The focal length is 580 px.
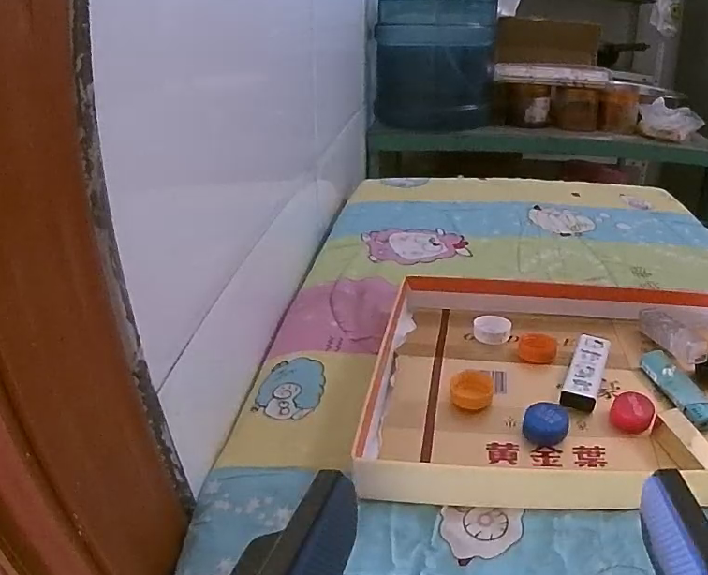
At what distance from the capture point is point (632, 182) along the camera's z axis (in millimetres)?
2094

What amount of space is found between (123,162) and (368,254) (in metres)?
0.396

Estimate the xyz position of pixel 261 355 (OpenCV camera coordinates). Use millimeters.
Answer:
(-77, 54, 467)

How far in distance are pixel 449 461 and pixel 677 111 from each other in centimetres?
113.4

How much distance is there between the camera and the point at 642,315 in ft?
1.465

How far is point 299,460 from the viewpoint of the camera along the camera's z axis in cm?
35.2

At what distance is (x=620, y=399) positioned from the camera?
35.3 cm

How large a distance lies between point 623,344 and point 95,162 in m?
0.408

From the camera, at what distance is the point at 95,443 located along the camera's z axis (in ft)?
0.788

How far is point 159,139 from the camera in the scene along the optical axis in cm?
29.3

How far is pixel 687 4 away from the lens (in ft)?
6.054

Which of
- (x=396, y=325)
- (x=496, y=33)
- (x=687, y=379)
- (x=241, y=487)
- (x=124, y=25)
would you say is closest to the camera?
(x=124, y=25)

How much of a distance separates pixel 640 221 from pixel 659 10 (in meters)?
1.661

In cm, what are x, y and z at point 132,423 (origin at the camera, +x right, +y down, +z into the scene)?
(-11.5, 6.5, 27.2)

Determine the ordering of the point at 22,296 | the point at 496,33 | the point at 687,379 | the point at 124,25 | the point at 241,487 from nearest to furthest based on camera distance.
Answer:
the point at 22,296 < the point at 124,25 < the point at 241,487 < the point at 687,379 < the point at 496,33

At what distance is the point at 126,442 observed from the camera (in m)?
0.265

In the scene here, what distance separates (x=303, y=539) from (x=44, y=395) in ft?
0.541

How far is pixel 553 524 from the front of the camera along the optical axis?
0.284m

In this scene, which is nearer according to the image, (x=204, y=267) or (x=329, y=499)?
(x=329, y=499)

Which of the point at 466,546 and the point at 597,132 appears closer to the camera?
the point at 466,546

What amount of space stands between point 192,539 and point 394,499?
0.121 meters

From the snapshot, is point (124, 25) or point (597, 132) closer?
point (124, 25)

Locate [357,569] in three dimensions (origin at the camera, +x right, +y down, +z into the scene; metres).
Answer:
(-0.004, 0.145, 0.274)
